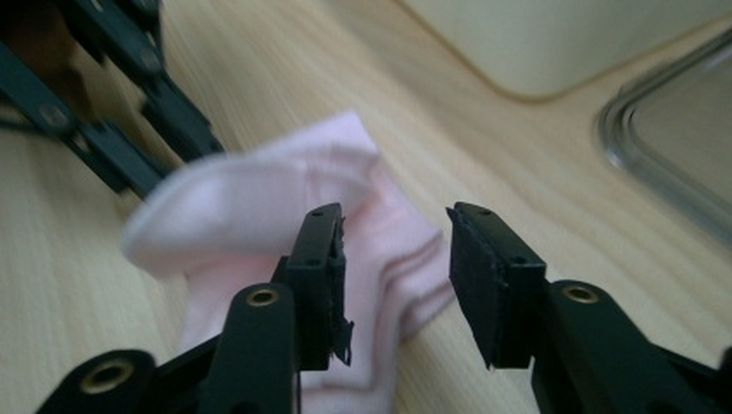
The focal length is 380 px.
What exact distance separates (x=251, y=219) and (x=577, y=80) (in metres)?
0.167

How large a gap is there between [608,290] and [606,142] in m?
0.073

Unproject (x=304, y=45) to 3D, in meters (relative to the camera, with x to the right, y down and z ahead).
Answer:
(-0.035, -0.092, 0.214)

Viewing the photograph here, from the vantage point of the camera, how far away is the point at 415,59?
0.677 feet

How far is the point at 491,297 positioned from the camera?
0.239 ft

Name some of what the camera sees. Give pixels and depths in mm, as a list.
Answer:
- pink sock [259,207]: 114 mm

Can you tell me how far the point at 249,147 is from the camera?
0.573ft

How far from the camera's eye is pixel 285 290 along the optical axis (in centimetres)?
6.7

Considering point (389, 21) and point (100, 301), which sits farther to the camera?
point (389, 21)

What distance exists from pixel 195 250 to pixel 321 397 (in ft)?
0.206

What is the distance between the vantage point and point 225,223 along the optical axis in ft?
0.399

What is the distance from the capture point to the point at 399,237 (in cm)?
14.8

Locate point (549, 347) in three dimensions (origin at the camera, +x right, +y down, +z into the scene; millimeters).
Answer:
(32, 25, 65)

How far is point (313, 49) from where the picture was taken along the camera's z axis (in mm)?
212

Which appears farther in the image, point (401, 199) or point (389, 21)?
point (389, 21)

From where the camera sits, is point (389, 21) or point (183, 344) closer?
point (183, 344)

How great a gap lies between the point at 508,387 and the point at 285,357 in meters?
0.097

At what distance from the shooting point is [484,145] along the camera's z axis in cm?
17.4
